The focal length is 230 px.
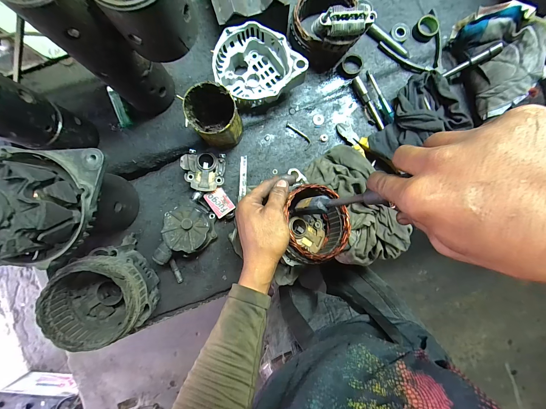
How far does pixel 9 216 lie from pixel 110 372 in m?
1.493

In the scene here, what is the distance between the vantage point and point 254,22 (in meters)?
0.377

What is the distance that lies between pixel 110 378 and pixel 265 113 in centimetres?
164.1

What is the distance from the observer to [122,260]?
36.4cm

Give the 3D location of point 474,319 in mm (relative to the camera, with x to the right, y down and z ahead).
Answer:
(1204, 686, 1380)

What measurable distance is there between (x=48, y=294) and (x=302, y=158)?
1.489 ft

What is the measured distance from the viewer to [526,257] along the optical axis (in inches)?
4.54

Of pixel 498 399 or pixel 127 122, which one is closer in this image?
pixel 127 122

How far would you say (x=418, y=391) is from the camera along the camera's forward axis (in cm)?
25.4

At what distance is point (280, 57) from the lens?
407 mm

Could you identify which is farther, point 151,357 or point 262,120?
point 151,357

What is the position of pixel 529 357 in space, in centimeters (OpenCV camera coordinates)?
(152.0, 91.1, 137.0)

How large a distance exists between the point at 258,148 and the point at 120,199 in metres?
0.255

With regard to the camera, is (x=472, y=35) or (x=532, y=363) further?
(x=532, y=363)

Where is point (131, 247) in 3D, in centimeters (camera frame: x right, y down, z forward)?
(-25.6, 7.8, 41.7)

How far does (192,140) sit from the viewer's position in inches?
17.35

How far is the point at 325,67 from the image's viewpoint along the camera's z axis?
1.439 ft

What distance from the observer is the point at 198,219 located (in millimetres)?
393

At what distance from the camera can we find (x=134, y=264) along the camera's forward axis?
0.378m

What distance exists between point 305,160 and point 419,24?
34.3 centimetres

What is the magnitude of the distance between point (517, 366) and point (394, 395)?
178.1cm

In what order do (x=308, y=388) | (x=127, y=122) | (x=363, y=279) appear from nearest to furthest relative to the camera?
(x=308, y=388), (x=127, y=122), (x=363, y=279)

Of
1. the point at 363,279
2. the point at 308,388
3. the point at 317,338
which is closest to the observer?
the point at 308,388
